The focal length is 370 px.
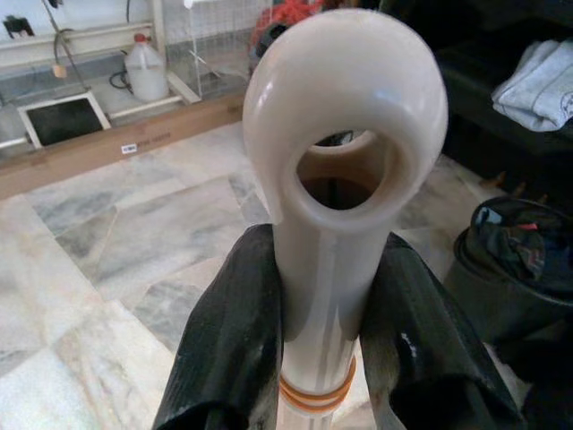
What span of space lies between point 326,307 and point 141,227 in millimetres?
1093

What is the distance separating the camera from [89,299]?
3.020ft

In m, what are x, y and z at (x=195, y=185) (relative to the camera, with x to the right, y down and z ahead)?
(-0.308, -0.090, 1.201)

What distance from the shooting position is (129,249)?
1.025 meters

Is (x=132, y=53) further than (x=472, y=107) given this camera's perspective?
Yes

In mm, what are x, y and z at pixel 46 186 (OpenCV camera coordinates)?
(-778, -85, 1164)

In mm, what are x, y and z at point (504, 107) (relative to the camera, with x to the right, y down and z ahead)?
(478, -236, 810)

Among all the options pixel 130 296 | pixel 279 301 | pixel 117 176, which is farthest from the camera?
pixel 117 176

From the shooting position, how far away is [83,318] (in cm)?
88.9

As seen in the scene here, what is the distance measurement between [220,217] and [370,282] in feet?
3.504

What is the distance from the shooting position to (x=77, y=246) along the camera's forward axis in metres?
1.021

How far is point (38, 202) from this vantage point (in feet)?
3.678

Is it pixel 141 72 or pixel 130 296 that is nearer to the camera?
pixel 130 296

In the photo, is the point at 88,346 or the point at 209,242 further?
the point at 209,242

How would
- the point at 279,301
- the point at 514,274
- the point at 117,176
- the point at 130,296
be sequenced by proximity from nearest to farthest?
1. the point at 279,301
2. the point at 514,274
3. the point at 130,296
4. the point at 117,176

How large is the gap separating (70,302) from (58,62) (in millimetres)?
918

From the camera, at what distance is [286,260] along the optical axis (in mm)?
70

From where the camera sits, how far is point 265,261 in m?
0.076

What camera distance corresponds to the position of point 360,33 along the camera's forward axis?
0.234 ft

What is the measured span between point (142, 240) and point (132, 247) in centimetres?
3.3

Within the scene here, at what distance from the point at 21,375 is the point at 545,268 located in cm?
115.8

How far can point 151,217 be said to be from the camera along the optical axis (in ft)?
3.624

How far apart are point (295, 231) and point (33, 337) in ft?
3.391
